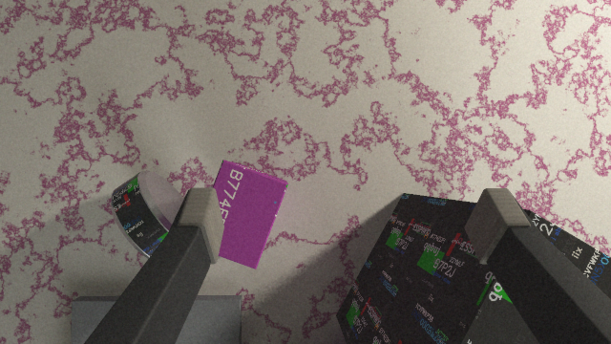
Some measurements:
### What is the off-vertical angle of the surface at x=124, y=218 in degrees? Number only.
76

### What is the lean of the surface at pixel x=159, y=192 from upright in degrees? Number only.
0

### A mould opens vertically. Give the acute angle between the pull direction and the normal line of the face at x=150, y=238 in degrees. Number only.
21

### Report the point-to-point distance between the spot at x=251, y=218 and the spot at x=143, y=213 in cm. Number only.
12.5

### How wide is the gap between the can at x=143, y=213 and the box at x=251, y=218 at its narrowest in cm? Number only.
3.2

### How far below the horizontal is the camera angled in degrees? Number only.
86

